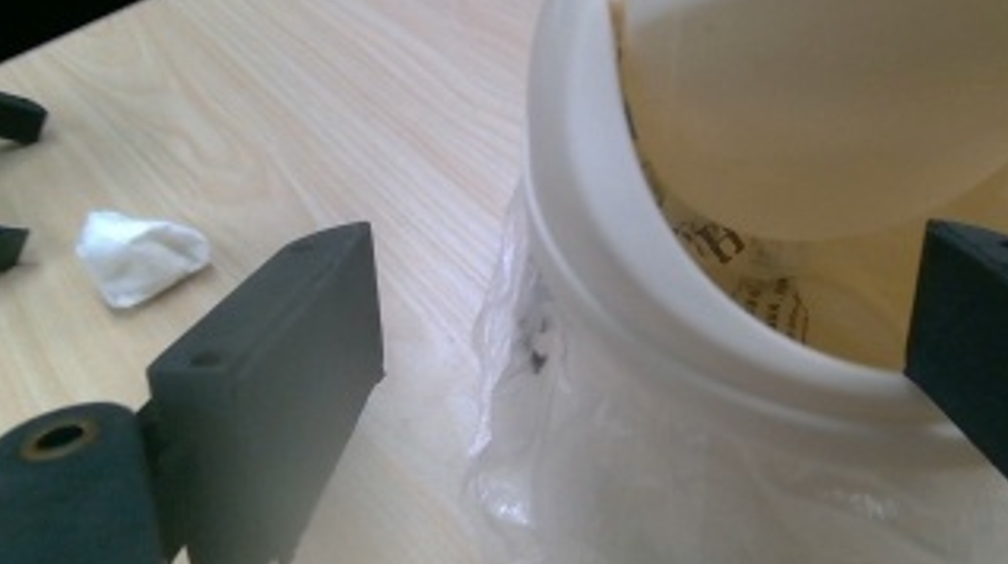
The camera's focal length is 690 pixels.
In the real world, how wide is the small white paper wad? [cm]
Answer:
around 3.8 centimetres
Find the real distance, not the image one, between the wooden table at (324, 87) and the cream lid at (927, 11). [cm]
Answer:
around 34.6 centimetres
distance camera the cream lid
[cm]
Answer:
around 10.4 centimetres
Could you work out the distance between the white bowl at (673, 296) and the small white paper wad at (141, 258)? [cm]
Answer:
around 25.7 centimetres
